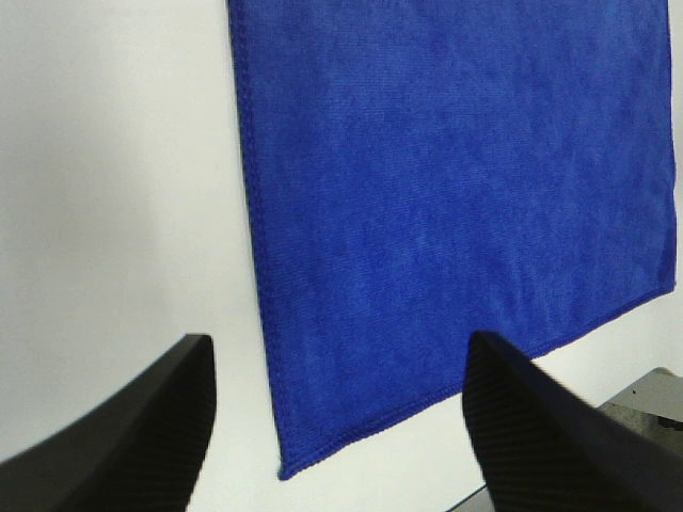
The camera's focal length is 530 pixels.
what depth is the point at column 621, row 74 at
33.1 cm
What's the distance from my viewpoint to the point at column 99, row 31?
15.2 cm
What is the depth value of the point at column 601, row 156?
32.0 cm
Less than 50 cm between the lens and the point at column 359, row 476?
yes
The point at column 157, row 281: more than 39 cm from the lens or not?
no
